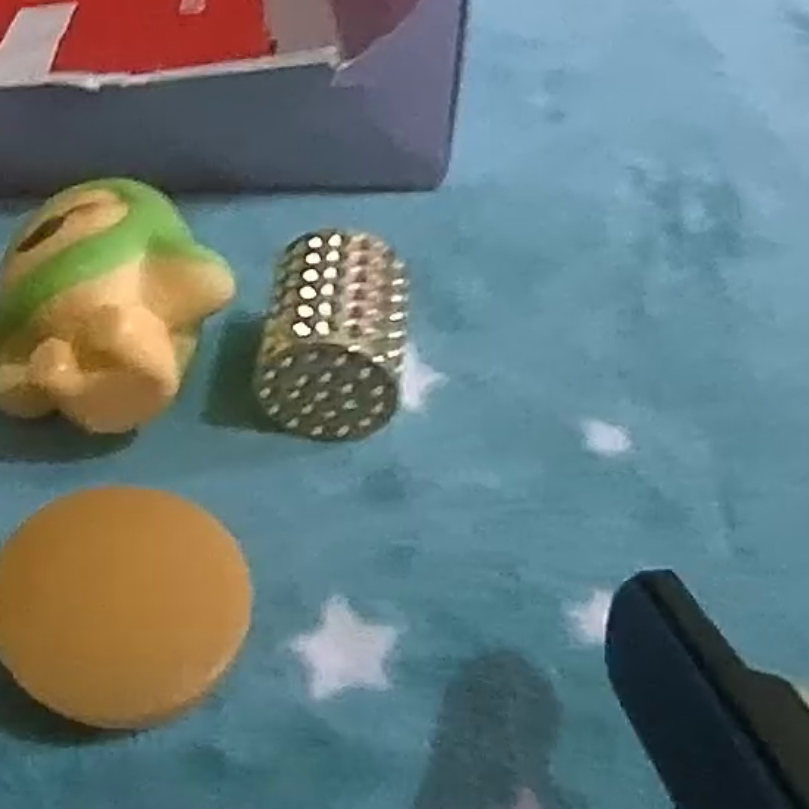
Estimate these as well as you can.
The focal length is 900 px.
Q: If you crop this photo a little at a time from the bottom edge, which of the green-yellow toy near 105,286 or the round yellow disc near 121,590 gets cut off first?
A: The round yellow disc.
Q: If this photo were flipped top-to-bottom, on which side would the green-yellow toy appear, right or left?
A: Left.
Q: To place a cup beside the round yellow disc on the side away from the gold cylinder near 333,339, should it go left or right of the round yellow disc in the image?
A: Left.
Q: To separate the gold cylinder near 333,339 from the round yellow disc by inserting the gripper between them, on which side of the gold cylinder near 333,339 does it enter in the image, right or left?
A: Left.
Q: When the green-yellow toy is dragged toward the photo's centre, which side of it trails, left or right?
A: Left.
